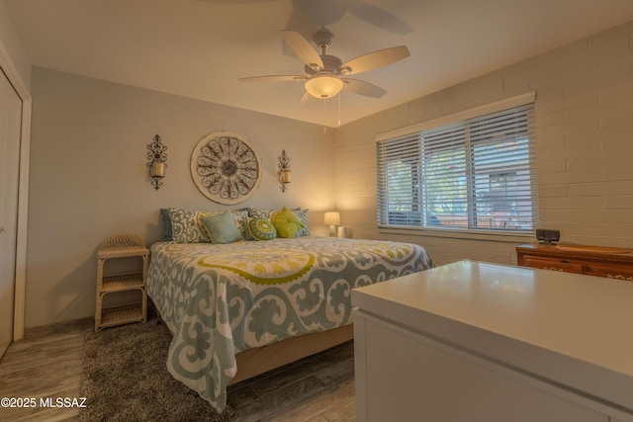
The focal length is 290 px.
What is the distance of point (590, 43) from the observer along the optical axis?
2.25 m

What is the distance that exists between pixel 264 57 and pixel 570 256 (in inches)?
111

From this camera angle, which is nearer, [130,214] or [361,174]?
[130,214]

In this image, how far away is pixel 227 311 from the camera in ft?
4.84

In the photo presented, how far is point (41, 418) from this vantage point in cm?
148

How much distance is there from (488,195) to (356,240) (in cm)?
141

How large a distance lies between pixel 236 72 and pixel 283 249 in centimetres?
177

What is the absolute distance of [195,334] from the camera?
1471 mm

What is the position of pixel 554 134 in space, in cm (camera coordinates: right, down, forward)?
(203, -65, 244)

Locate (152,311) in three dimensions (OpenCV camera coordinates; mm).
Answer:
(-1689, 1041, 2945)

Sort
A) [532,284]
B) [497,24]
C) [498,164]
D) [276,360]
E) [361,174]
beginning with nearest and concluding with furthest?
[532,284], [276,360], [497,24], [498,164], [361,174]

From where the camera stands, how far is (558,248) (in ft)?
6.80

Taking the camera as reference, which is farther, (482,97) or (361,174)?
(361,174)

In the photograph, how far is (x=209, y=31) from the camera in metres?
2.13

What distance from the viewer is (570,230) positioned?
2354mm

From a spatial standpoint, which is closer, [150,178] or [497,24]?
[497,24]

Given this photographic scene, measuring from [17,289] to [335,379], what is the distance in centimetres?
276

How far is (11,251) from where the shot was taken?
231 centimetres

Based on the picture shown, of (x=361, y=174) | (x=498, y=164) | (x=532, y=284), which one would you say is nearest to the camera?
(x=532, y=284)

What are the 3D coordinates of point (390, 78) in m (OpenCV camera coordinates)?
(0.75, -1.34, 2.89)

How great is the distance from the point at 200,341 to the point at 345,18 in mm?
2229

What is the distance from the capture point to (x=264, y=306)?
5.37 ft

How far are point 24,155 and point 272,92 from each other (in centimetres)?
232
